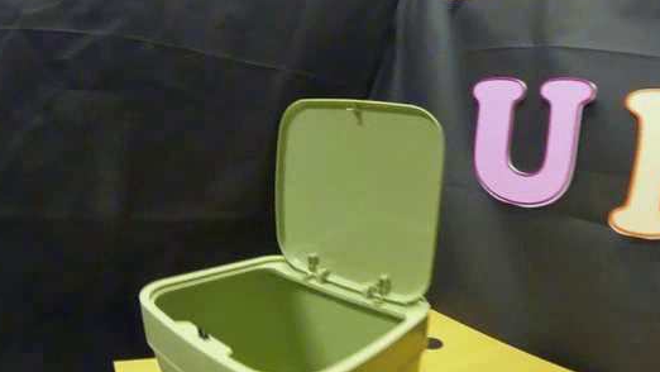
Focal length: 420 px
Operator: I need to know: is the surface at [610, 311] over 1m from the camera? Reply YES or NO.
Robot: NO.
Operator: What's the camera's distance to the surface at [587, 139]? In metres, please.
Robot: 0.678m.
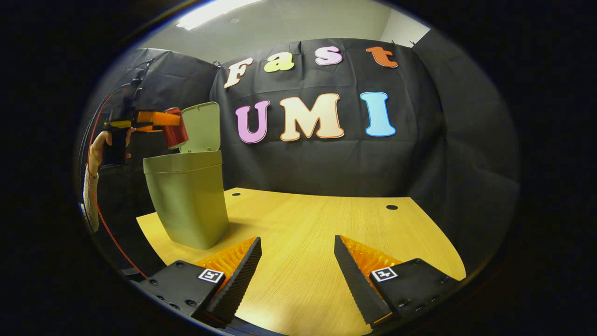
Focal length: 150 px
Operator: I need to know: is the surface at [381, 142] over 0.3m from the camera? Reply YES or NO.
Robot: YES.
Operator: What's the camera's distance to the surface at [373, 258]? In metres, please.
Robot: 0.091m.
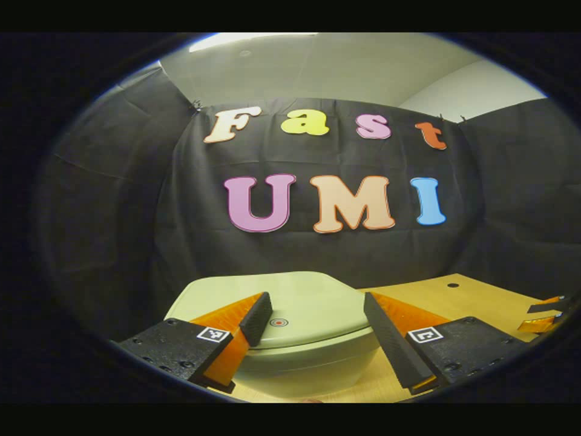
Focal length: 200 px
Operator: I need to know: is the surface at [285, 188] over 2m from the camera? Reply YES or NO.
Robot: NO.
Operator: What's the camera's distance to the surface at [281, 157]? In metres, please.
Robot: 0.867m.
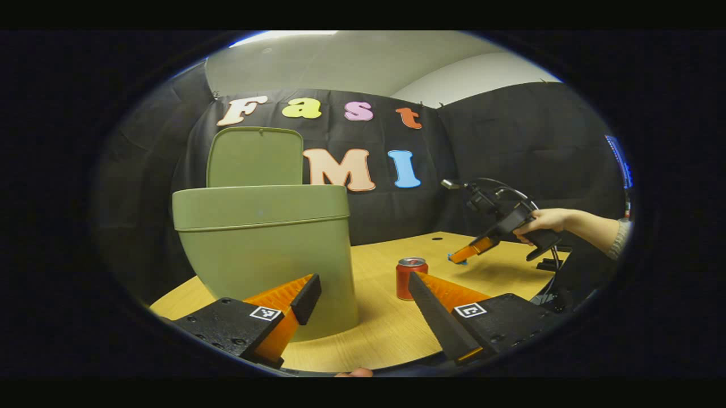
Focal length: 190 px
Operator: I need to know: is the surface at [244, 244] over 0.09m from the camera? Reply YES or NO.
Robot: YES.
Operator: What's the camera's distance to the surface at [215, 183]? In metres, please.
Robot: 0.281m.
